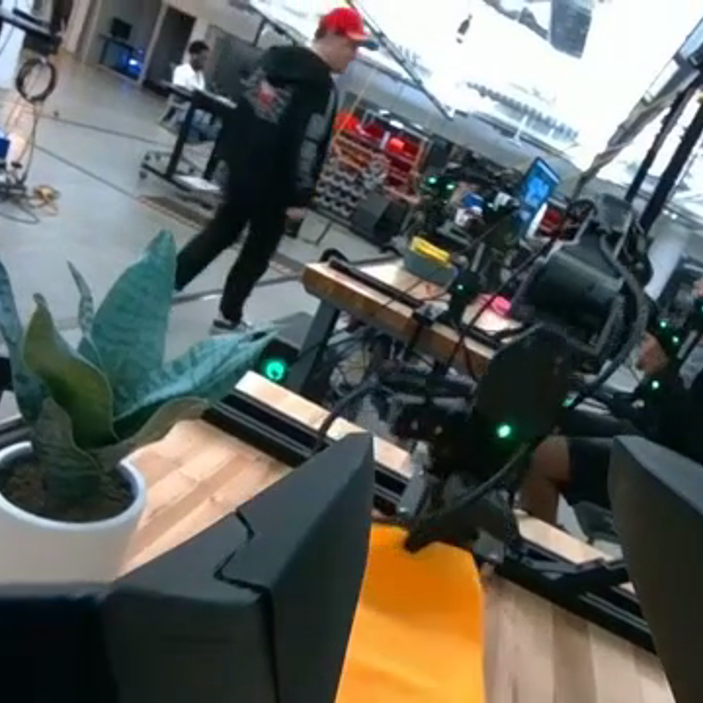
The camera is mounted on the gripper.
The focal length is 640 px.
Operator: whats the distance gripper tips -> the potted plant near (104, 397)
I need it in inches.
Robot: 12.3 in
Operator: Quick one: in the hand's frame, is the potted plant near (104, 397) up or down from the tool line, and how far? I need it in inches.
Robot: down: 3.4 in
